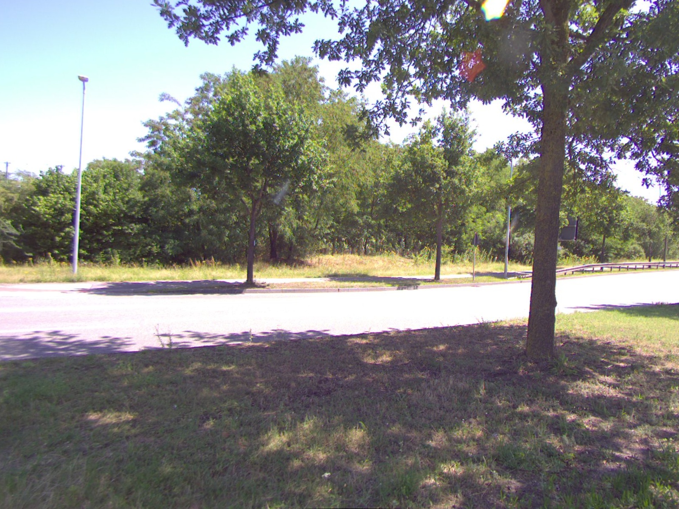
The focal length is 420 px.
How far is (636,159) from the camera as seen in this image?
612 centimetres

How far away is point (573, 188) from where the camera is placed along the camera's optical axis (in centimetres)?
793

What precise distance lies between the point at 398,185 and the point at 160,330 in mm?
16281

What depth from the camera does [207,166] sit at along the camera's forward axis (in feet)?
52.7

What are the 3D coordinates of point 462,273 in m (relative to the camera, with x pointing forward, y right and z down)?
(26.49, 7.90, 1.19)

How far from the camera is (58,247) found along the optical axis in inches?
908

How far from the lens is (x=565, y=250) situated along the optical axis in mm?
45443

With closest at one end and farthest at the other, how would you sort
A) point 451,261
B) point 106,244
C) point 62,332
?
1. point 62,332
2. point 106,244
3. point 451,261

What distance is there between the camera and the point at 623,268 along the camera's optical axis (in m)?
37.4

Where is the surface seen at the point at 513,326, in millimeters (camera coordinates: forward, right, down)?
(7725, 3263, 1301)

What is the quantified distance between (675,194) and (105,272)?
20693 millimetres

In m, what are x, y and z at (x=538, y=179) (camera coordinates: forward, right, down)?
(5.21, 2.51, -0.91)

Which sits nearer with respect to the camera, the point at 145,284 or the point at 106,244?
the point at 145,284

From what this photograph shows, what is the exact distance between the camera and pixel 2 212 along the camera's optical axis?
2400 cm

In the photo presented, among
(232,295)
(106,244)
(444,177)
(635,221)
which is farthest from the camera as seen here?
(635,221)

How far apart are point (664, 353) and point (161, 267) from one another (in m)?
20.5

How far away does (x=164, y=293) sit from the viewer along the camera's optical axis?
14.9 metres

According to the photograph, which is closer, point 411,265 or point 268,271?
point 268,271

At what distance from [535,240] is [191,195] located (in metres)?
23.1

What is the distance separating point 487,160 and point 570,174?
6.06 feet

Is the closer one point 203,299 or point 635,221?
point 203,299

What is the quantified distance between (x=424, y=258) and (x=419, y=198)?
13880mm

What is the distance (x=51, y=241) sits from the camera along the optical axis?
2316 cm
